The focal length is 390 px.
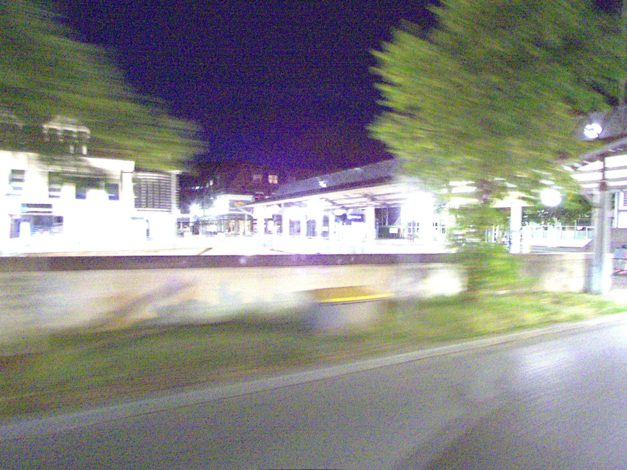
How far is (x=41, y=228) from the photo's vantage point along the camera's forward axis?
31.4 metres

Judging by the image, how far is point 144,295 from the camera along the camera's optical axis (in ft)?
17.0

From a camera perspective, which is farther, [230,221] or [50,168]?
[230,221]

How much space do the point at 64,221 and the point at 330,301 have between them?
3051 cm

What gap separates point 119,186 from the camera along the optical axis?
400 cm

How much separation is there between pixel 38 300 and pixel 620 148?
14241 millimetres

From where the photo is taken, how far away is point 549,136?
6.43 metres

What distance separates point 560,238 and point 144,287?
5137 cm

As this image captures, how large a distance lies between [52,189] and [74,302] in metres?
29.6

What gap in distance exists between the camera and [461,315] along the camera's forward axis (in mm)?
6322

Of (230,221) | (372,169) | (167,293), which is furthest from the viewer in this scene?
(230,221)

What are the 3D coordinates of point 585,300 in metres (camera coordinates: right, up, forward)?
(6.00, -1.40, 8.63)

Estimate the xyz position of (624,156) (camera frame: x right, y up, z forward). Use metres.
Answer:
(10.80, 2.62, 13.63)

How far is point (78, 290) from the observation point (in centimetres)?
524

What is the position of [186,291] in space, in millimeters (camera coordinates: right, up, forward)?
(-1972, -841, 5960)

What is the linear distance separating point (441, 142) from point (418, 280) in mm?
2848

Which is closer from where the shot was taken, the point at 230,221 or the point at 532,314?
the point at 532,314

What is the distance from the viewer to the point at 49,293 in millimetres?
5087

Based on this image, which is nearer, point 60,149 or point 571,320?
point 60,149

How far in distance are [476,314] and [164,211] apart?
33.8 metres

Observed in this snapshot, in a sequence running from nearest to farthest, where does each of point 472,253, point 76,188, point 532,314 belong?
point 76,188, point 532,314, point 472,253

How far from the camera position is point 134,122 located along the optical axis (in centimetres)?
375

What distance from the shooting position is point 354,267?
7416 mm
